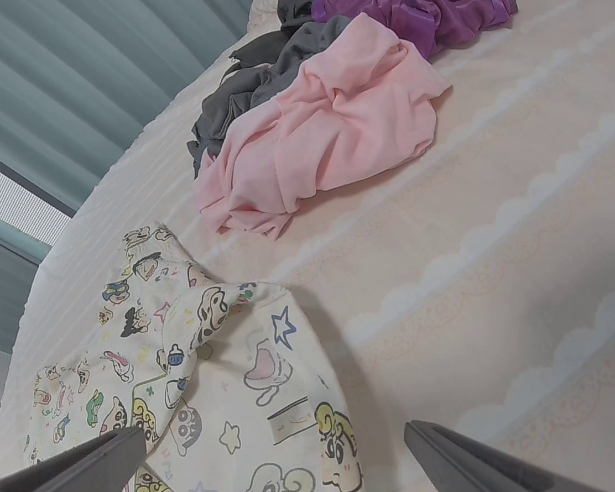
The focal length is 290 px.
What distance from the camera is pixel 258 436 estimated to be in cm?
15.1

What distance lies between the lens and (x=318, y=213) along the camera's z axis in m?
0.233

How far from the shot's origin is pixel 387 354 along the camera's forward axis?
148 mm

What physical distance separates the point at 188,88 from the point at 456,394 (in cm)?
112.5

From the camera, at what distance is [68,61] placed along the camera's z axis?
2.997ft

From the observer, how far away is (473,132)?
0.659 feet

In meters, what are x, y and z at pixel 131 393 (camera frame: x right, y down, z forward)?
(-0.172, 0.143, 0.224)

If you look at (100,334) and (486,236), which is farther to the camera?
(100,334)

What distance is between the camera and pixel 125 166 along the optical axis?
0.810 metres

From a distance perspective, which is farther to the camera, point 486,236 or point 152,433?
point 152,433

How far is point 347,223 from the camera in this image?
0.213 metres

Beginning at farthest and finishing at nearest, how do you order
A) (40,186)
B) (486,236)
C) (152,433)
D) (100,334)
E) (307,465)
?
(40,186)
(100,334)
(152,433)
(486,236)
(307,465)

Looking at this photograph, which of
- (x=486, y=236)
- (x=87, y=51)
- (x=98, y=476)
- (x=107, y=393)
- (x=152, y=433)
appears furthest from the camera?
(x=87, y=51)

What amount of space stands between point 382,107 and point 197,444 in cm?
28.3

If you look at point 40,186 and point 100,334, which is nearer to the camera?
point 100,334

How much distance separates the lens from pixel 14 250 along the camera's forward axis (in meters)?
1.192

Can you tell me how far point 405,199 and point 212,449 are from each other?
0.220m

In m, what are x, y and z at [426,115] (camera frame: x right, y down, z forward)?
(0.093, -0.101, 0.210)

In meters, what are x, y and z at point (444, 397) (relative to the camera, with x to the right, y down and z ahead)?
(0.069, 0.070, 0.122)

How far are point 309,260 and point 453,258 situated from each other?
9.8 centimetres

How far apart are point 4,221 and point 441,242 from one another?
2.102 m

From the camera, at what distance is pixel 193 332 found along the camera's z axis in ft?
0.642

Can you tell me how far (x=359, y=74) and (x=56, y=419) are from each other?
1.898 feet
